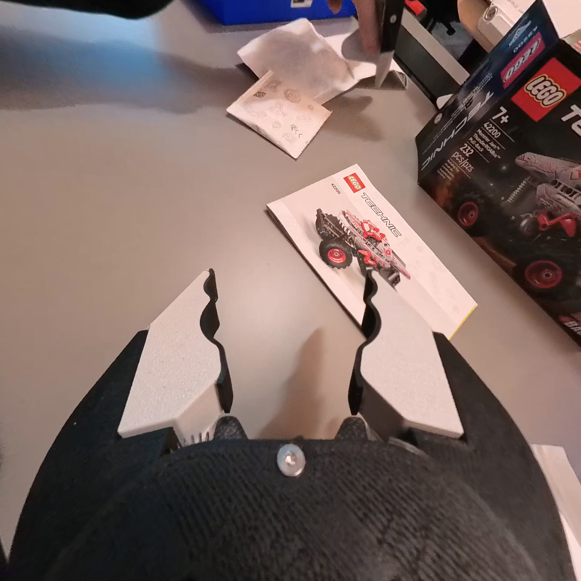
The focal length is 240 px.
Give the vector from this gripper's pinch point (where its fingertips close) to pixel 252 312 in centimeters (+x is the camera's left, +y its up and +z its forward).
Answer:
(2.9, -3.1, 3.4)

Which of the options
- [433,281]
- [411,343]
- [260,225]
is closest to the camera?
[411,343]

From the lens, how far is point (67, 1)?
0.598 feet

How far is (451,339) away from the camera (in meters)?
0.226

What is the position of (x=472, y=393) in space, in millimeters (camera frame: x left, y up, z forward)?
(-50, -28, 67)

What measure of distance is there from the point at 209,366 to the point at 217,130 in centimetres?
25.4

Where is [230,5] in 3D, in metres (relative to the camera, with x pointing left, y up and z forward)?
(0.072, 0.342, 0.293)

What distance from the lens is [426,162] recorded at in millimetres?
295

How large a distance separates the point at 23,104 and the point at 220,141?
0.154m

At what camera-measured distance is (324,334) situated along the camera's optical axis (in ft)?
0.641

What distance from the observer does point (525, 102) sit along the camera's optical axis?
0.202 metres

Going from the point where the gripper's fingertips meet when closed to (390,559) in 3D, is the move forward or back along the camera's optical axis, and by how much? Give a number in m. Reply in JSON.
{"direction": "back", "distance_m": 0.114}

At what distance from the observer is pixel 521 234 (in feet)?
0.825

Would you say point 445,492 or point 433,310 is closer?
point 445,492

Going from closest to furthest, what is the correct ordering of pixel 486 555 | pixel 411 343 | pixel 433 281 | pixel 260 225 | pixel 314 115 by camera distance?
pixel 486 555
pixel 411 343
pixel 260 225
pixel 433 281
pixel 314 115

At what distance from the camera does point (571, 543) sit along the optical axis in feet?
0.477

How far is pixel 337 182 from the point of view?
0.838ft

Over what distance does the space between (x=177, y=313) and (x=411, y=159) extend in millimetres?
347

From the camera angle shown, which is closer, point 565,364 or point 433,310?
point 433,310

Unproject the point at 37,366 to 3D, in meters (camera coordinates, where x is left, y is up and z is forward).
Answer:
(0.147, -0.044, 0.141)

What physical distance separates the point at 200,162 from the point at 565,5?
401 mm

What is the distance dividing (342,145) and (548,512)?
1.055ft

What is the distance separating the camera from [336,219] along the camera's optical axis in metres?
0.241

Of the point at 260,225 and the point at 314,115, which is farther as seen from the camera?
the point at 314,115

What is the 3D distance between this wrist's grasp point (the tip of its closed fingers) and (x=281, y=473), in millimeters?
116

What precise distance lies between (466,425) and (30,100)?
1.148ft

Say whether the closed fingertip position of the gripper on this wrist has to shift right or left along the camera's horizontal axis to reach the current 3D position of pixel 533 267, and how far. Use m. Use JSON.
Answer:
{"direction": "right", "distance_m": 0.259}
